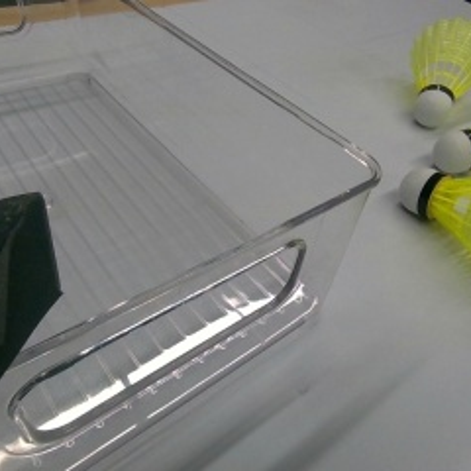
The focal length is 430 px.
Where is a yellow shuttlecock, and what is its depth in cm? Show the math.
Position in the image: (454, 50)
Edge pixels: (415, 42), (468, 90)
Size in the image = sqrt((468 - 415)^2 + (90 - 42)^2) = 72 px
Real size: about 5.5 cm
Distance = focal length * real size / size in the image = 430 * 5.5 / 72 = 32.8 cm
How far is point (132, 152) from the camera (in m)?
0.253
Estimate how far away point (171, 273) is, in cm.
19.2
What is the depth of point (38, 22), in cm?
26.5
